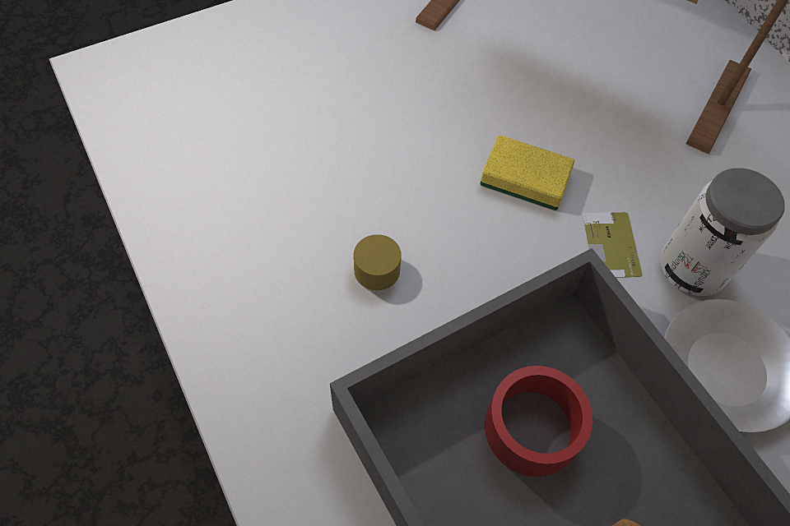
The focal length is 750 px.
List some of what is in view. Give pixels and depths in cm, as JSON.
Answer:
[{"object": "jar", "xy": [722, 231], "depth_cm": 72.0}]

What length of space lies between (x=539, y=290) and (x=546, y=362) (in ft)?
0.272

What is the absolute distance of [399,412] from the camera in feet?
2.440

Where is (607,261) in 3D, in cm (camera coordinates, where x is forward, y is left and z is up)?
(84.0, -23.9, 0.1)

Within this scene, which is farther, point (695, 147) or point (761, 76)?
point (761, 76)

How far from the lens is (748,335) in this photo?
79.3cm

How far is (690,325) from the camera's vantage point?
0.791m

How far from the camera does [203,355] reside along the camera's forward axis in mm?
771

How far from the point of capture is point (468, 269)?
2.726ft

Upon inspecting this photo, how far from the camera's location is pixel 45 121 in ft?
6.715

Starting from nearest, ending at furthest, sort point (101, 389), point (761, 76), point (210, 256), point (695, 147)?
point (210, 256), point (695, 147), point (761, 76), point (101, 389)

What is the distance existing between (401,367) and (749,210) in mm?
363

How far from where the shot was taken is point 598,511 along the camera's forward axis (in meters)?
0.702

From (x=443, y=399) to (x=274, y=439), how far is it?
17.1 cm

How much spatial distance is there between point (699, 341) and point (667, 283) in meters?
0.074

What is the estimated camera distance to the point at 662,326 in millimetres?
803

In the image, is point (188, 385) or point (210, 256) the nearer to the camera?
point (188, 385)

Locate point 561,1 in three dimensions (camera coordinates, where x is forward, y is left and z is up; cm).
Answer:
(105.0, -23.4, 36.8)
